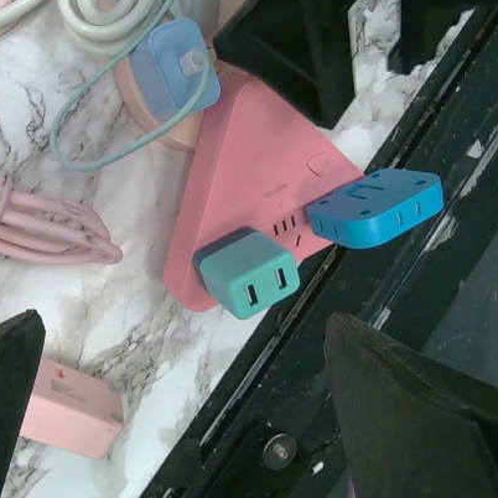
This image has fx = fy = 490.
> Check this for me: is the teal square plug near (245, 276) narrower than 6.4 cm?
yes
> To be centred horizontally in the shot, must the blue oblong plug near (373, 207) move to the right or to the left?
left
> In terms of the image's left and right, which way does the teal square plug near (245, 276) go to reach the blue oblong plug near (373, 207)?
right
